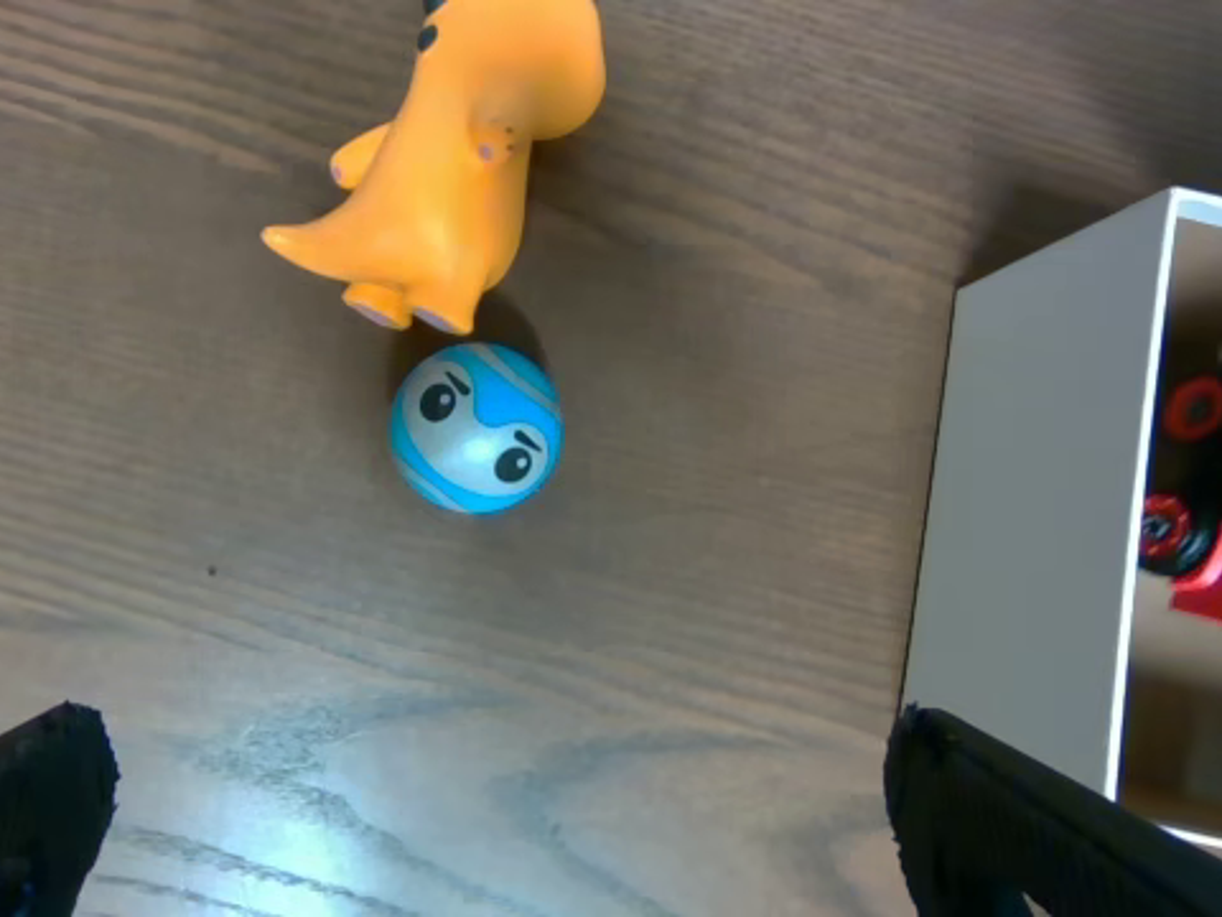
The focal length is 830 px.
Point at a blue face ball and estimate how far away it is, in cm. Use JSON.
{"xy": [474, 403], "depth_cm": 25.9}
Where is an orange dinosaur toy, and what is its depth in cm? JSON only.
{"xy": [418, 238], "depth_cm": 26.6}
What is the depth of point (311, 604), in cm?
30.7
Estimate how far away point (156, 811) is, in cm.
29.6
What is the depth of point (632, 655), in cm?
31.5
